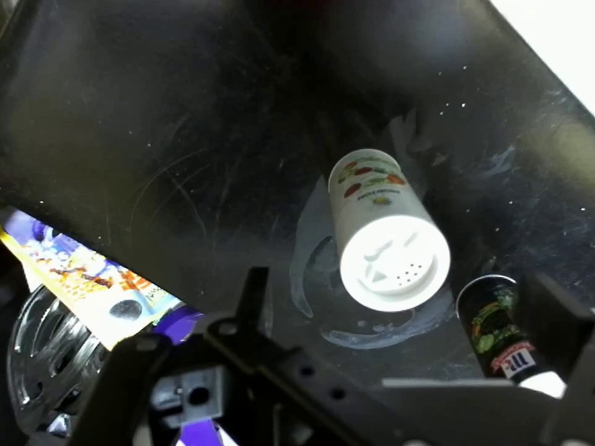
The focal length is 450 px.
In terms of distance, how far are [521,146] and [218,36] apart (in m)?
0.162

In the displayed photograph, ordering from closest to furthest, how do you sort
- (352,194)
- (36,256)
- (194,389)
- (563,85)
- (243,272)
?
(194,389) < (352,194) < (563,85) < (243,272) < (36,256)

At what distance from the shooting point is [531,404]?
0.089 meters

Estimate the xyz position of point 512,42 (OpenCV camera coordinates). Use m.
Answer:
(0.102, -0.086, 0.214)

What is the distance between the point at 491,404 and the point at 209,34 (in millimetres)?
195

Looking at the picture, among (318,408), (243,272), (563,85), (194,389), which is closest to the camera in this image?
(318,408)

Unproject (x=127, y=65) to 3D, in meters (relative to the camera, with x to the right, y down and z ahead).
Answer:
(-0.082, -0.076, 0.223)

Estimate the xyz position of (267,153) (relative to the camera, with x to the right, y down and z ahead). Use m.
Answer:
(-0.016, -0.037, 0.242)

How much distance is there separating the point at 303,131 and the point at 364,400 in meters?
0.174

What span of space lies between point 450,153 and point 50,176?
21.3 cm

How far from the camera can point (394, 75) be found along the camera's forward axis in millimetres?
222

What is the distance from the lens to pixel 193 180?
0.250 metres

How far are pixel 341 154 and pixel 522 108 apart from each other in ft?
0.306

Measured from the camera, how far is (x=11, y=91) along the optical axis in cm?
22.8

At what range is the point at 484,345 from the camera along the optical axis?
23.0 cm

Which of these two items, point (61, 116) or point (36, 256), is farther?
point (36, 256)

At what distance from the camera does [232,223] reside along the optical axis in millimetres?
261

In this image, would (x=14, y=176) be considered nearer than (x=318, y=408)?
No

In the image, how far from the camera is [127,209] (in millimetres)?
257

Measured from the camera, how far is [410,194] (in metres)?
0.184

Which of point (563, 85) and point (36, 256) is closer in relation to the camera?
point (563, 85)

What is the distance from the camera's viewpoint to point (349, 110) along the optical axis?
0.230 m

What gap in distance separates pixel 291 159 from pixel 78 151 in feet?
0.367
